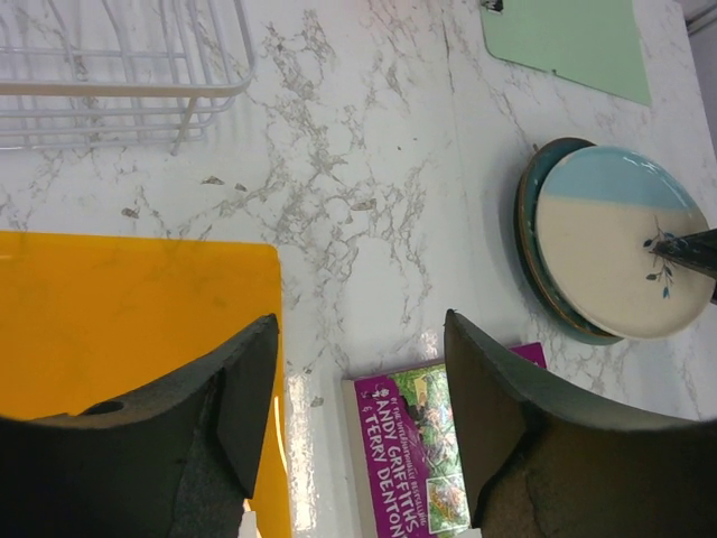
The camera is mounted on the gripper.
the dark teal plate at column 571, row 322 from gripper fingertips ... 13.1 inches.
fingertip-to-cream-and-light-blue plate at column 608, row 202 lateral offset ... Right: 10.3 inches.
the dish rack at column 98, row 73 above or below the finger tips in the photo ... Above.
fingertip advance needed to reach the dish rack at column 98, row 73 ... 8.7 inches.
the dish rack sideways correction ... Left: 7.3 inches.
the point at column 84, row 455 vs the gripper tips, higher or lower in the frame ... Lower.
